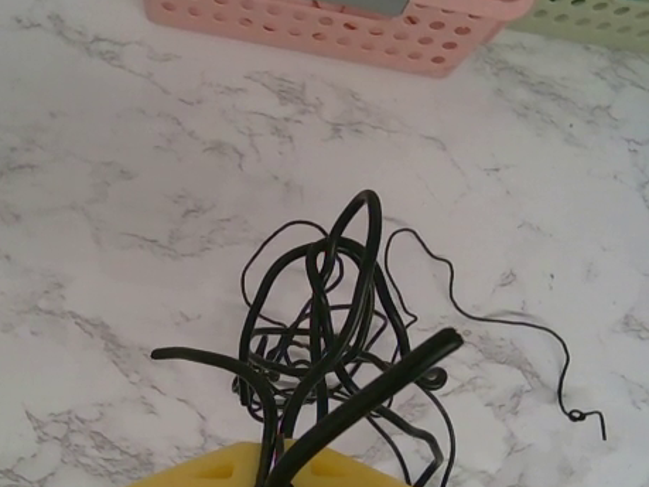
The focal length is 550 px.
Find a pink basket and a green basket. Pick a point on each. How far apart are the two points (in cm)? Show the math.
Pink basket: pixel (460, 6), depth ~ 26.9 cm
Green basket: pixel (580, 6), depth ~ 33.3 cm
Gap in the image plane ~ 10.3 cm
Depth gap = 33.3 - 26.9 = 6.4 cm
Total distance = sqrt(gap in the image plane**2 + depth gap**2) = sqrt(10.3**2 + 6.4**2) = 12.1 cm
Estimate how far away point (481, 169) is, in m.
0.35
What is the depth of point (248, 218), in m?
0.32
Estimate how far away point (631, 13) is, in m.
0.33
